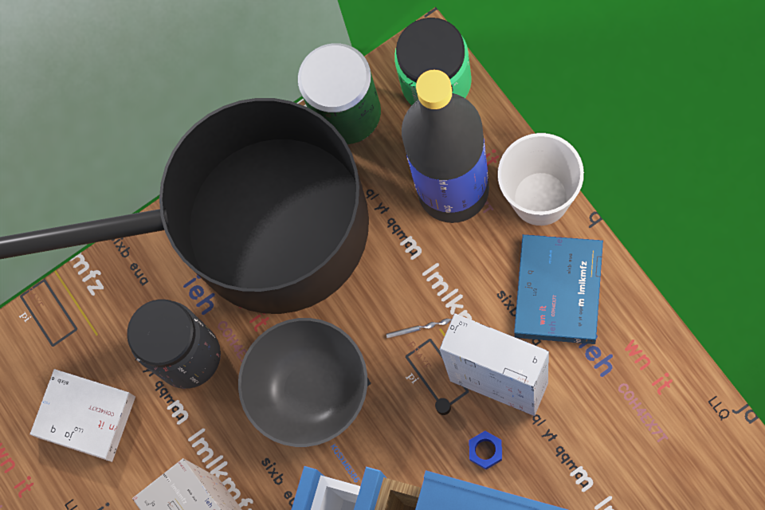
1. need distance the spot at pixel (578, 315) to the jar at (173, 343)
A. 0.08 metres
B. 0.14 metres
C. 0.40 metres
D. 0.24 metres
C
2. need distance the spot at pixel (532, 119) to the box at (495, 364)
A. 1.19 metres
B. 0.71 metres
A
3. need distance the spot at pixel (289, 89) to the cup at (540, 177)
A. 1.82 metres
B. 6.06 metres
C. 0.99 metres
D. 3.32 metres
C
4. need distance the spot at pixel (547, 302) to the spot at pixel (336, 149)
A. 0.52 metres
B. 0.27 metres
B
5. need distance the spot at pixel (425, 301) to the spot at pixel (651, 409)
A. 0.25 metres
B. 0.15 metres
A
